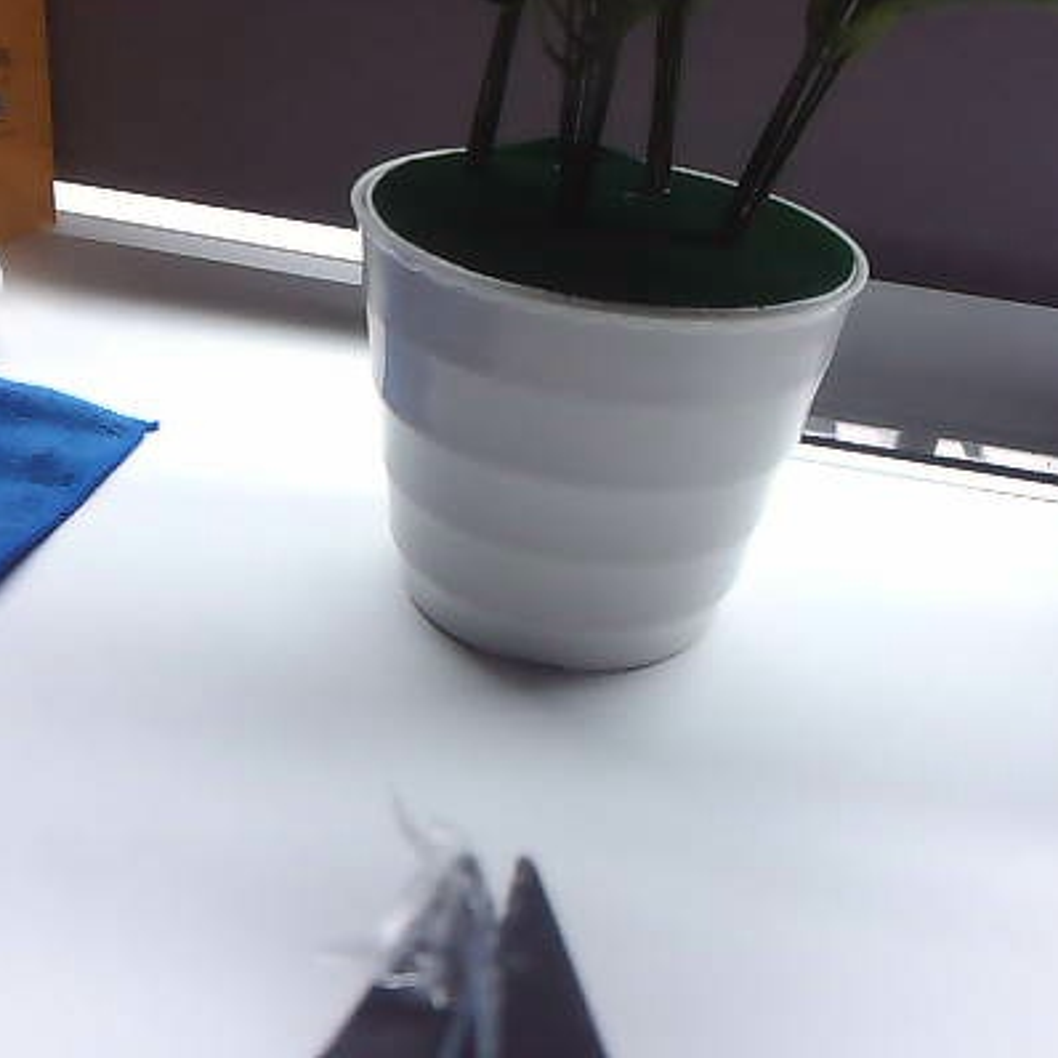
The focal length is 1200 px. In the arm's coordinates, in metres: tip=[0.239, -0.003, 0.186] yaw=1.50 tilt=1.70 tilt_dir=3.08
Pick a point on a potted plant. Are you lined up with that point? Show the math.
Potted plant: pixel (602, 418)
Spot straight below the gripper: below the picture
Gap right in the picture ≈ 0.012 m
Gap up in the picture ≈ 0.233 m
Picture right, in the arm's axes = (cos(yaw), sin(yaw)) = (cos(1.50), sin(1.50)) = (0.071, 0.997)
Picture up, in the arm's axes = (-sin(yaw), cos(yaw)) = (-0.997, 0.071)
Move = gap right × picture right + gap up × picture up = 0.012 × (0.071, 0.997) + 0.233 × (-0.997, 0.071) = (-0.231, 0.029) m
Goal = tip + move = (0.239, -0.003) + (-0.231, 0.029) = (0.008, 0.026) m
Distance to move = √((-0.231)² + 0.029²) = 0.233 m
Lined up (within 0.02 m)? 0.233 ≥ 0.02, so no
